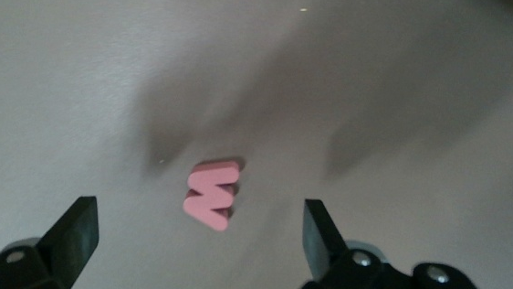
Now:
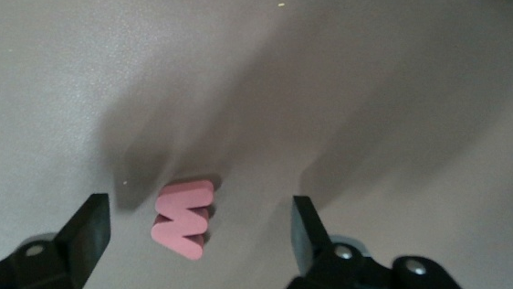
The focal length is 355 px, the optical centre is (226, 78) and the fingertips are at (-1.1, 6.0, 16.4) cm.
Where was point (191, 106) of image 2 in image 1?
[220, 96]
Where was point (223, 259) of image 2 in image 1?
[245, 231]
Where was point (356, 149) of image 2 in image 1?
[365, 137]
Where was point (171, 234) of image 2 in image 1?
[200, 207]
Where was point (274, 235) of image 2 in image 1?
[291, 212]
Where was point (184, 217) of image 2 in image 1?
[212, 192]
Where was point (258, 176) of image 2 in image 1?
[279, 159]
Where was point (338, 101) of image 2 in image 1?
[350, 95]
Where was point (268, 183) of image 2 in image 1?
[287, 165]
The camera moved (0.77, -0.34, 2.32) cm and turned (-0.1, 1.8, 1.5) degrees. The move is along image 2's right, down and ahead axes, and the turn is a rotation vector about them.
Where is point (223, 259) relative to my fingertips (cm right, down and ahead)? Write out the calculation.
Match in image 1: (245, 231)
Lens distortion: small
Without the rotation = (245, 231) rotated by (0.1, -1.8, -1.5) degrees = (238, 230)
Shift in y = 230 - 259 = -29 px
Pixels from centre = 230 - 78 = 152 px
Depth = (focal length * move down - pixels from centre * move ahead) / shift = (355 * (-0.34) - 152 * 2.32) / (-29) = (-120.7 - 352.64) / (-29) = -473.34 / (-29) = 16.3 cm
Right of the camera = (x - centre x) * depth / focal length = (223 - 226) * 16.3 / 355 = -0.1 cm
Down from the camera = (y - centre y) * depth / focal length = (259 - 78) * 16.3 / 355 = 8.3 cm
Offset = (right, down, depth) - fingertips = (-0.1, 8.3, 16.3) - (-1.1, 6.0, 16.4) = (1.0, 2.3, -0.1) cm
Is that point where the fingertips would close? no
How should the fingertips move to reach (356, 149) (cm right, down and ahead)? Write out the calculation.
Match in image 1: (365, 137)
Lens distortion: small
Without the rotation = (365, 137) rotated by (0.1, -1.8, -1.5) degrees = (354, 132)
Shift in y = 132 - 149 = -17 px
Pixels from centre = 132 - 78 = 54 px
Depth = (focal length * move down - pixels from centre * move ahead) / shift = (355 * (-0.34) - 54 * 2.32) / (-17) = (-120.7 - 125.28) / (-17) = -245.98 / (-17) = 14.5 cm
Right of the camera = (x - centre x) * depth / focal length = (356 - 226) * 14.5 / 355 = 5.3 cm
Down from the camera = (y - centre y) * depth / focal length = (149 - 78) * 14.5 / 355 = 2.9 cm
Offset = (right, down, depth) - fingertips = (5.3, 2.9, 14.5) - (-1.1, 6.0, 16.4) = (6.4, -3.1, -1.9) cm
Is that point where the fingertips would close? no
